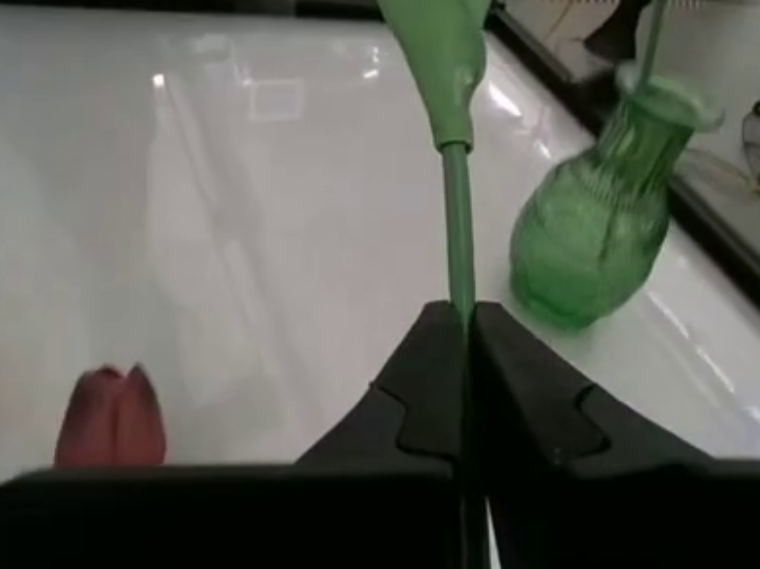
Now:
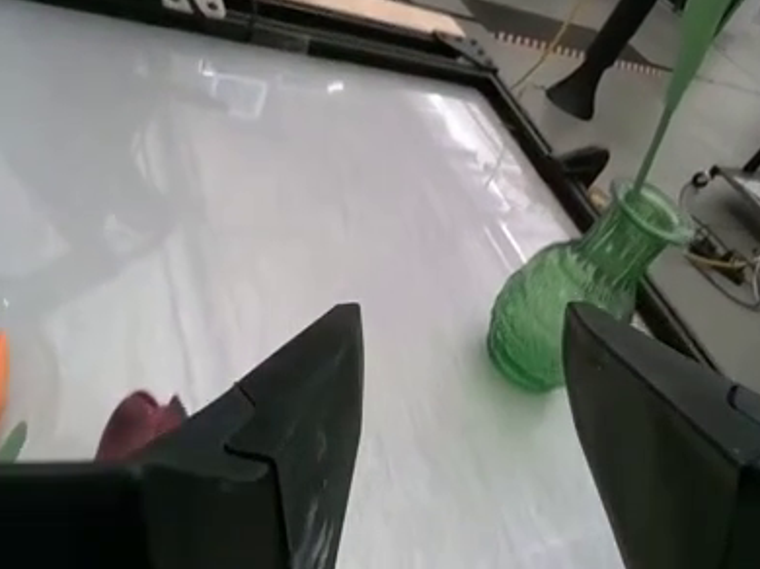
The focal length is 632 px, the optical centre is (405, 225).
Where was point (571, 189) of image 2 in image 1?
[602, 118]
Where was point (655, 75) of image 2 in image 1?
[700, 6]
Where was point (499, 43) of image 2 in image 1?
[526, 2]
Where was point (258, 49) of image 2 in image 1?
[242, 18]
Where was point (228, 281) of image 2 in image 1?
[217, 250]
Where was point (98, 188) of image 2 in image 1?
[74, 173]
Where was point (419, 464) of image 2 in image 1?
hidden
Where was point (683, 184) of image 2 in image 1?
[744, 114]
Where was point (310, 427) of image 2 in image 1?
on the gripper
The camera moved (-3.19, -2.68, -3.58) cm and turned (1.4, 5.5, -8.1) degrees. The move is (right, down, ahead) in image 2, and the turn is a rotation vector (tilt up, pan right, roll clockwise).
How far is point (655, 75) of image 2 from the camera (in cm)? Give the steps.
Same point in image 1: (700, 6)
Lens distortion: small
Corrected for the turn = (700, 6) rotated by (-1.4, -5.5, 8.1) degrees = (653, 69)
Shift in y = 69 − 75 = -6 px, too small to triangulate
Depth ≈ 421.2 cm
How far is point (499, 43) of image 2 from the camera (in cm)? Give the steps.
Same point in image 1: (526, 2)
Lens distortion: small
Corrected for the turn = (526, 2) rotated by (-1.4, -5.5, 8.1) degrees = (492, 37)
Shift in x = 492 − 499 = -7 px, too small to triangulate
Depth ≈ 345.8 cm
